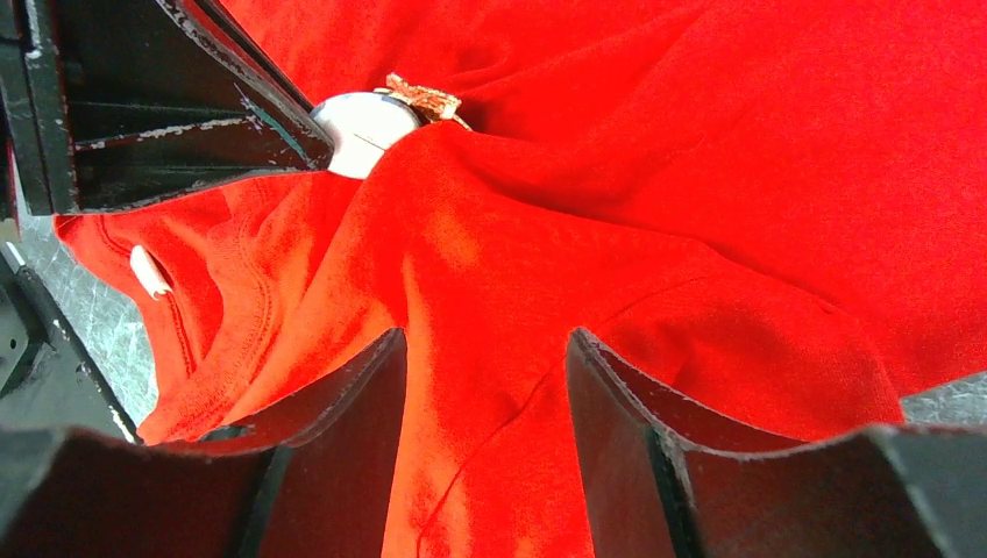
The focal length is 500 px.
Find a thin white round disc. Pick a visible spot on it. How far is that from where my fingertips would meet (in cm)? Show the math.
Where the fingertips would meet: pixel (485, 337), depth ≈ 15.0 cm
Thin white round disc: pixel (364, 119), depth ≈ 18.0 cm
Ahead = object depth − fingertip depth = 18.0 − 15.0 = 3.0 cm
Right of the fingertips ≈ -4.4 cm
Down from the fingertips ≈ -7.5 cm
Distance = √(ahead² + right² + down²) = √(3.0² + (-4.4)² + (-7.5)²) = 9.2 cm
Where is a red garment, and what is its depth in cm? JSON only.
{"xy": [708, 198], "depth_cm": 16.1}
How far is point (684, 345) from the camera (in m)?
0.161
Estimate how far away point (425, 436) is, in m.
0.192
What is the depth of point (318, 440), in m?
0.072
